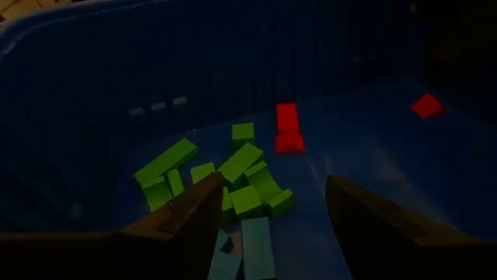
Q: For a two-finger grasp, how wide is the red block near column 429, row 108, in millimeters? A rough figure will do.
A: 32 mm
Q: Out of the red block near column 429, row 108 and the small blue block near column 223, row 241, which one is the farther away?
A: the red block
